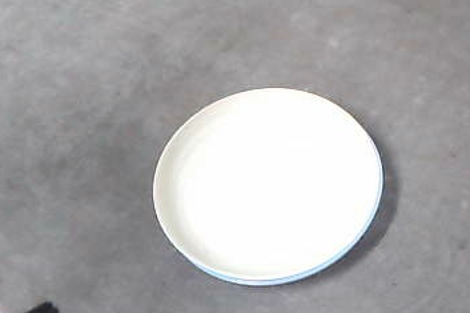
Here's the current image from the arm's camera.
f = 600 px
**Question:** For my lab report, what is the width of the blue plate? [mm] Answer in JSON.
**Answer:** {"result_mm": 200}

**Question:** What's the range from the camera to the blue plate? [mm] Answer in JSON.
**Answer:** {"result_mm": 498}

